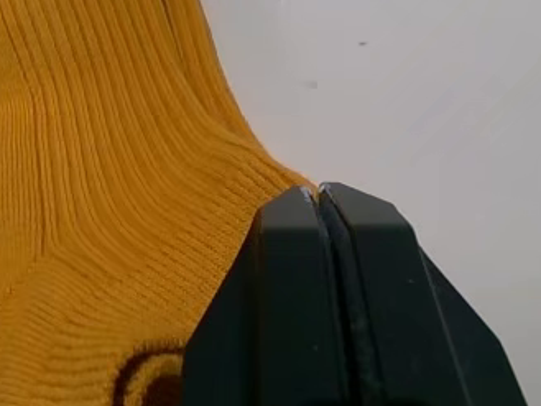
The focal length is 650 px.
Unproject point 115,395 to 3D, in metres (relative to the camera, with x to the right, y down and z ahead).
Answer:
(-0.023, 0.028, 0.097)

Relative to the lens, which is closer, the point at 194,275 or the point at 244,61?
the point at 194,275

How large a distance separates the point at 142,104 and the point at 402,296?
0.091 metres

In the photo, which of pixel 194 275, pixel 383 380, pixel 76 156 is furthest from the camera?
pixel 76 156

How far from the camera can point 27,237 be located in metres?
0.130

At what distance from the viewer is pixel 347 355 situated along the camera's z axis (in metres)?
0.064

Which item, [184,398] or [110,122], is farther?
[110,122]

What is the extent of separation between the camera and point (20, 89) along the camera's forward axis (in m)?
0.149

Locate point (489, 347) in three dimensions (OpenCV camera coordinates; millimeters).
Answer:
(22, 14, 66)

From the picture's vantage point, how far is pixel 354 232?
75 millimetres

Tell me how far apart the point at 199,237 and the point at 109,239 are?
1.9 cm

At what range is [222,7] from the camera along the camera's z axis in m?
0.165

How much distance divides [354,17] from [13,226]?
93 mm

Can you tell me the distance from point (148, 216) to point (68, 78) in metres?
0.045

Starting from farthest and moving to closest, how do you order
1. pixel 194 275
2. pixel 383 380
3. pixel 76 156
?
pixel 76 156 > pixel 194 275 > pixel 383 380

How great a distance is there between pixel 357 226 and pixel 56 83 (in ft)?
0.324

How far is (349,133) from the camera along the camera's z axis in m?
0.142

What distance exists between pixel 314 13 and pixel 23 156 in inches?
3.08

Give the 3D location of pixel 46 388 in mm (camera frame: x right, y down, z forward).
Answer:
(-35, 29, 102)

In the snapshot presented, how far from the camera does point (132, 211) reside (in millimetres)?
128

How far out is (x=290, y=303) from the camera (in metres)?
0.066

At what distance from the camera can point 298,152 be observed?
0.141 meters

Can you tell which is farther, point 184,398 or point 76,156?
point 76,156
